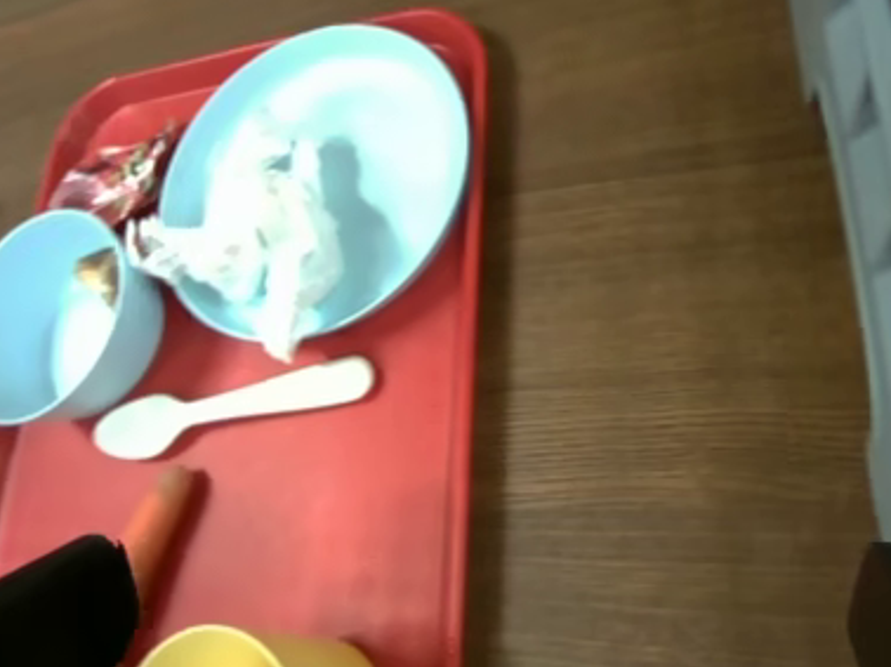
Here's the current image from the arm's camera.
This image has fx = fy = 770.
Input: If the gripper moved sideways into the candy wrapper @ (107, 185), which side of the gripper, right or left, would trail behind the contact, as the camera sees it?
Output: Right.
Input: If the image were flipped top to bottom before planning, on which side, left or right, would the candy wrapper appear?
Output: Left.
